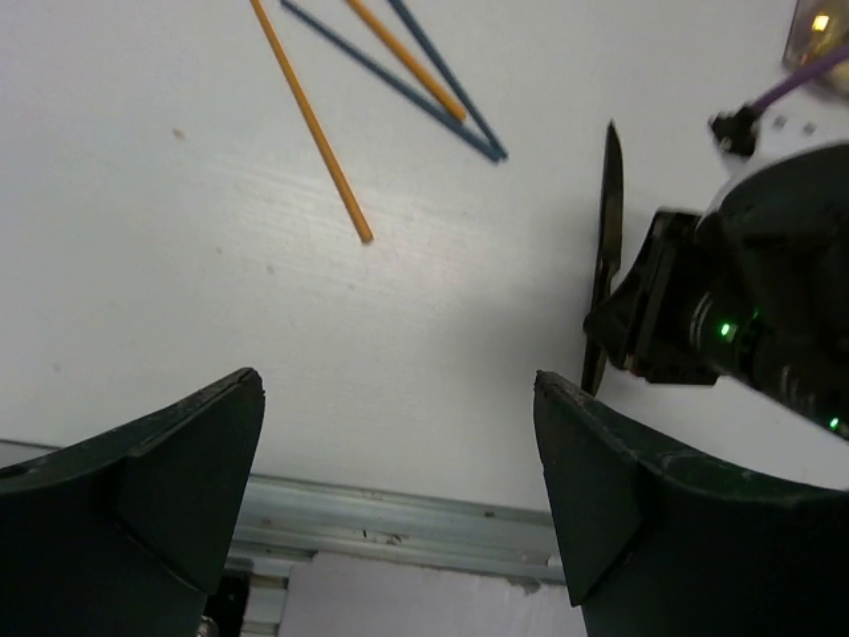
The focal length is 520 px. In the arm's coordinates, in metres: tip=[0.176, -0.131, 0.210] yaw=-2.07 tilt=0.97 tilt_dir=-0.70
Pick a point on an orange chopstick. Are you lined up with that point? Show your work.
Orange chopstick: at (346, 193)
Going straight down, the gripper lands at: (325, 364)
Gap right in the picture ≈ 0.013 m
Gap up in the picture ≈ 0.116 m
Picture right, in the arm's axes = (cos(yaw), sin(yaw)) = (cos(-2.07), sin(-2.07)) = (-0.479, -0.878)
Picture up, in the arm's axes = (-sin(yaw), cos(yaw)) = (0.878, -0.479)
Move = gap right · picture right + gap up · picture up = 0.013 · (-0.479, -0.878) + 0.116 · (0.878, -0.479) = (0.096, -0.067) m
New position = tip + move = (0.176, -0.131) + (0.096, -0.067) = (0.272, -0.198) m
Distance to move = √(0.096² + (-0.067)²) = 0.117 m
Lined up (within 0.02 m)? 0.117 ≥ 0.02, so no
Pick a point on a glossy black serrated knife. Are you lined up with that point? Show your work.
Glossy black serrated knife: at (608, 258)
Going straight down, the gripper lands at: (325, 364)
Gap right in the picture ≈ 0.214 m
Gap up in the picture ≈ 0.080 m
Picture right, in the arm's axes = (cos(yaw), sin(yaw)) = (cos(-2.07), sin(-2.07)) = (-0.479, -0.878)
Picture up, in the arm's axes = (-sin(yaw), cos(yaw)) = (0.878, -0.479)
Move = gap right · picture right + gap up · picture up = 0.214 · (-0.479, -0.878) + 0.080 · (0.878, -0.479) = (-0.032, -0.226) m
New position = tip + move = (0.176, -0.131) + (-0.032, -0.226) = (0.144, -0.357) m
Distance to move = √((-0.032)² + (-0.226)²) = 0.228 m
Lined up (within 0.02 m)? 0.228 ≥ 0.02, so no
